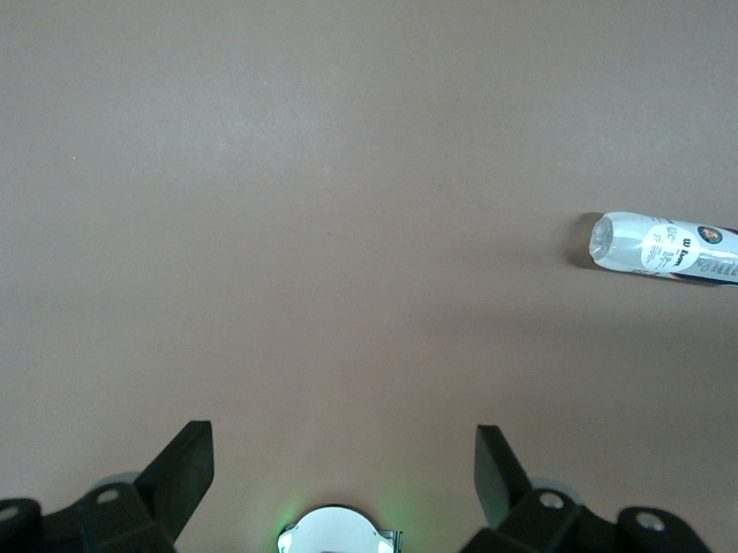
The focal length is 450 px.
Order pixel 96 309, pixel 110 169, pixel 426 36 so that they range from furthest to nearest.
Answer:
pixel 96 309, pixel 110 169, pixel 426 36

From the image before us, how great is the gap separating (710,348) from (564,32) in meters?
0.49

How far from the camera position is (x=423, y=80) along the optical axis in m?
0.57

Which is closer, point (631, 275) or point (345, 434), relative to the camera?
point (631, 275)

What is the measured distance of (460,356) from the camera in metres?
0.66

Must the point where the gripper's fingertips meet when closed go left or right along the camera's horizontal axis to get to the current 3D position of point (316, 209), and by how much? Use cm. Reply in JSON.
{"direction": "left", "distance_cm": 6.6}

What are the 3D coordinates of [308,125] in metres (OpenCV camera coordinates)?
(-0.085, -0.207, 0.591)

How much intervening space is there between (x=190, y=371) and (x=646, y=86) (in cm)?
74.4

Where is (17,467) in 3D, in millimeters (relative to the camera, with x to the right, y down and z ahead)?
(-576, 303, 722)

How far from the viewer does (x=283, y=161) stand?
1.978ft

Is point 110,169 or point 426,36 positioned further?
point 110,169

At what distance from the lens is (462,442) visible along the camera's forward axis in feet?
2.25

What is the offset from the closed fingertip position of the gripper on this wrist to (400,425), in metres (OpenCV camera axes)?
(0.054, 0.159, 0.519)

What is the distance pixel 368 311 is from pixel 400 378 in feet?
0.37

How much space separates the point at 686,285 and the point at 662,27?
0.34m

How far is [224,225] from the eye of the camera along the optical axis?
0.62 meters

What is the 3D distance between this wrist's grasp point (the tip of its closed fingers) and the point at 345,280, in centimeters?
47.7

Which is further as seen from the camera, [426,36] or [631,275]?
[631,275]

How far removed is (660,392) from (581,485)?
0.617 feet

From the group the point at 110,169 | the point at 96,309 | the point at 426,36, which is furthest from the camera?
the point at 96,309

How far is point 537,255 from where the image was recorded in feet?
2.04

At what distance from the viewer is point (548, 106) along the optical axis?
0.58 meters

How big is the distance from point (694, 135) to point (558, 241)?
0.22 metres

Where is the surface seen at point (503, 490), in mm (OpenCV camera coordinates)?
(35, 56, 118)

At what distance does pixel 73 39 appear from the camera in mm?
576

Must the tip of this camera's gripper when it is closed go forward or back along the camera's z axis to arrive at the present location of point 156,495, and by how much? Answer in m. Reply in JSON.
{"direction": "back", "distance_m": 0.050}

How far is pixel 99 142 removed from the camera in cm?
60.5
